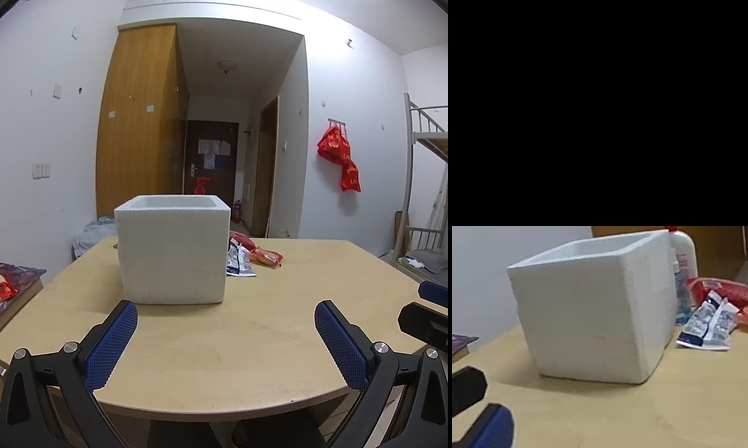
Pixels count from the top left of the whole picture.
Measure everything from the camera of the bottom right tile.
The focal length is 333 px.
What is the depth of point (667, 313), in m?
0.480
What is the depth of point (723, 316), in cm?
50.9
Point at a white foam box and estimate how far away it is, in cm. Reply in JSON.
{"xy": [599, 306], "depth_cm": 37.4}
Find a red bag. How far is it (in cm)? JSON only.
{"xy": [720, 290], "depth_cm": 54.4}
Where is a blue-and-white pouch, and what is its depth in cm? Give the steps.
Location: (710, 322)
Endpoints: (691, 316), (729, 336)
Apparent size = √((729 − 691)² + (336 − 316)²) = 43 px
True size ≈ 6.7 cm
Distance = focal length × true size ÷ apparent size = 333 × 6.7 ÷ 43 = 51.9 cm
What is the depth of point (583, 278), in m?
0.367
